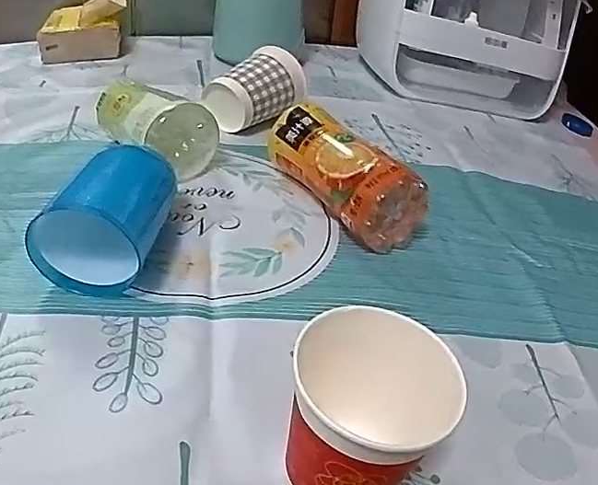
For this image, determine the depth of the checked cup @ (255, 86). (Unit: centimetres) Roughly is fine.
51 cm
How far back from the lens is the red paper cup @ (361, 437) in centimetres? Roughly is fine.
19 cm
From the camera, how far is the small blue bottle cap @ (573, 123) in centimetres? Roughly is fine.
76 cm
What's the straight distance from the yellow tissue box @ (82, 30) over to the orange juice bottle @ (349, 187) in centimetres? Roughly is fine.
46 cm
please estimate depth for pixel (171, 138)
(Unit: centimetres) Roughly is fine.
42 cm
